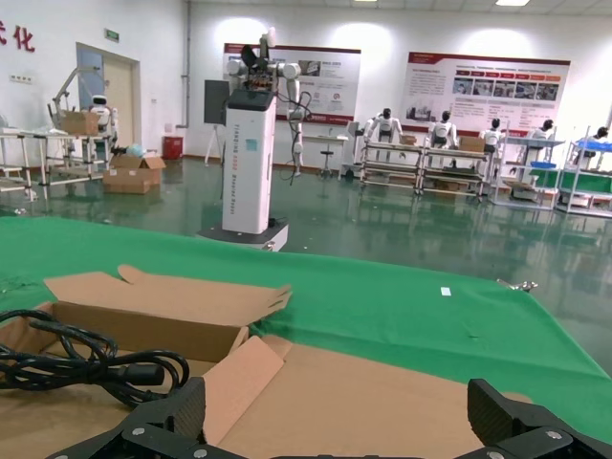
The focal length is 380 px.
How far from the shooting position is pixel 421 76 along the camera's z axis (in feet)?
20.210

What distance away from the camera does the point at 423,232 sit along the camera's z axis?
398.0 cm

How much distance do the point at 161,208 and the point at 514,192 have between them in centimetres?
510.7

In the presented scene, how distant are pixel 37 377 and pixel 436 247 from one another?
3566mm

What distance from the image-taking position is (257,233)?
2.646 m

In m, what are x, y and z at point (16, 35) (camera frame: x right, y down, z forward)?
(-3.450, -2.321, 4.394)

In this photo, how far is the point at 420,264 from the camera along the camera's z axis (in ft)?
10.224

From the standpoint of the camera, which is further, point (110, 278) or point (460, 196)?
point (460, 196)

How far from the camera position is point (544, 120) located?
19.471 ft

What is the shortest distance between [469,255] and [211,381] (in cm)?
347.3

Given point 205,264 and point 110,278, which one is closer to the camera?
point 110,278

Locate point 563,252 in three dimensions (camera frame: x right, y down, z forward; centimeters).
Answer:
(254.3, 21.1, 369.0)

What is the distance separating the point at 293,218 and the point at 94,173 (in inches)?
119.01

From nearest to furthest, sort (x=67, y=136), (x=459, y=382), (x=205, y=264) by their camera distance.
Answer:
(x=459, y=382) → (x=205, y=264) → (x=67, y=136)

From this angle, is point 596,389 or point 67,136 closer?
point 596,389

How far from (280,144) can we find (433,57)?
2.874m

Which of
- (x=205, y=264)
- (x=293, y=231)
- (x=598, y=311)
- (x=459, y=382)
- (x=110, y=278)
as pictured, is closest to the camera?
(x=459, y=382)

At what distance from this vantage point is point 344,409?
0.379 metres

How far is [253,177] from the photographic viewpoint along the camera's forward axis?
8.285 feet

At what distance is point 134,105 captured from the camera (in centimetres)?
616.6

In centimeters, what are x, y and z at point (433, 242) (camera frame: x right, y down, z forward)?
(124.8, 10.6, 372.1)

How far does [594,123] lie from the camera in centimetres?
585.1

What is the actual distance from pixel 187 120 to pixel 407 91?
13.176ft
